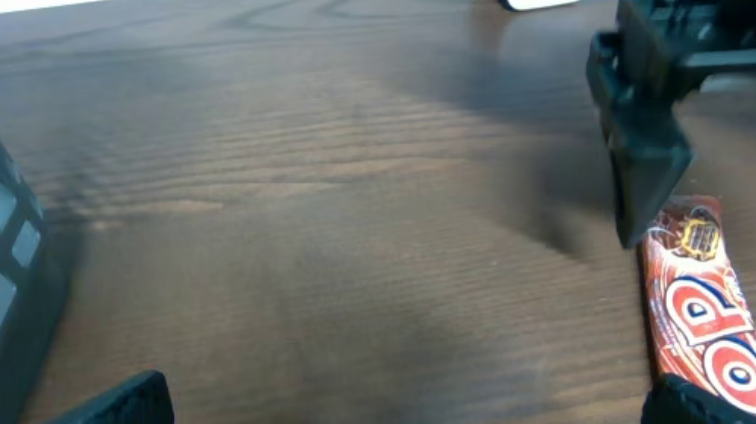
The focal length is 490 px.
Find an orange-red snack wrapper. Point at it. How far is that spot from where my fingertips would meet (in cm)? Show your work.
Where the fingertips would meet: pixel (398, 401), depth ~ 9.5 cm
Orange-red snack wrapper: pixel (708, 344), depth ~ 21.3 cm
Forward = object depth - fingertip depth = 21.3 - 9.5 = 11.8 cm
Right of the fingertips ~ 13.4 cm
Down from the fingertips ~ 1.8 cm
Distance = sqrt(forward**2 + right**2 + down**2) = sqrt(11.8**2 + 13.4**2 + 1.8**2) = 17.9 cm
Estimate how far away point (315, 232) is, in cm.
28.4
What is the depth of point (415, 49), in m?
0.421
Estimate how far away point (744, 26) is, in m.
0.142
